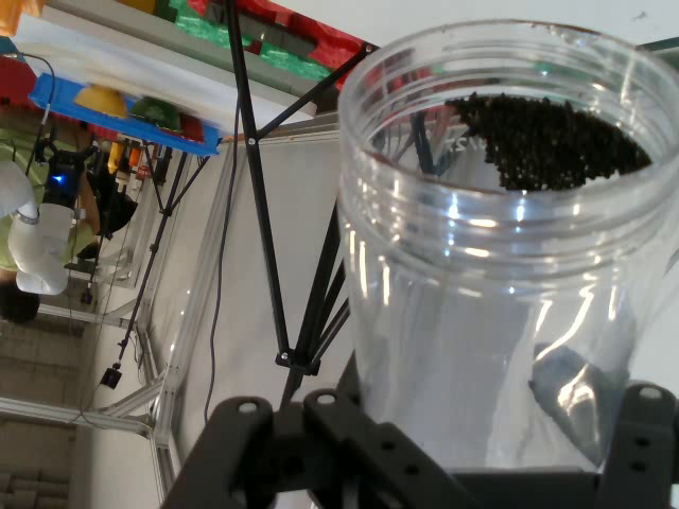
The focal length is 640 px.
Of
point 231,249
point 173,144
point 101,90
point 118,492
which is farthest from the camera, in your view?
point 118,492

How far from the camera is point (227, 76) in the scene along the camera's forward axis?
1.171 m

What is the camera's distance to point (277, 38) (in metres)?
0.910

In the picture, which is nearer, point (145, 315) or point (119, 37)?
point (119, 37)

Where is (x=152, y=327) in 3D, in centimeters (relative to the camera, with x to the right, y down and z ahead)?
(-116.1, 44.7, 401.8)

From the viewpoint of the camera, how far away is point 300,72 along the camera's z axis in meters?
1.120

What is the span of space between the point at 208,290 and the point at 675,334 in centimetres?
236.2

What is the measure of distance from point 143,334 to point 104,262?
131.8 cm

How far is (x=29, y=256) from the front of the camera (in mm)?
1387

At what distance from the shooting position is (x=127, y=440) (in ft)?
10.537

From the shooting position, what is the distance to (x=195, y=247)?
3185 mm

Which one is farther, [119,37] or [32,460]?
[32,460]

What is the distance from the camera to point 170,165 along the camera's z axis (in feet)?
12.595

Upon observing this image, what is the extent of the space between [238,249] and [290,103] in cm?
132.6

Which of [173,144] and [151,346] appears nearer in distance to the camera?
[173,144]

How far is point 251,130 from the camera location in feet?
2.727

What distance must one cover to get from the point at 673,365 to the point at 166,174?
349.6 centimetres

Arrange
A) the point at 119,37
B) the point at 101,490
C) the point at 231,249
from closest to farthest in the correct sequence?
the point at 119,37 → the point at 231,249 → the point at 101,490

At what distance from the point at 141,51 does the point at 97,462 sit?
3452 mm

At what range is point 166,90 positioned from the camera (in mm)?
1453

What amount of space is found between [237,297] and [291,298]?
1.941ft

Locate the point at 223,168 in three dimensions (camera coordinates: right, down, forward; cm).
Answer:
(-51.0, -38.8, 284.3)

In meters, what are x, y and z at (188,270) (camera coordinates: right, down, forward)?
(-0.761, 0.078, 3.259)
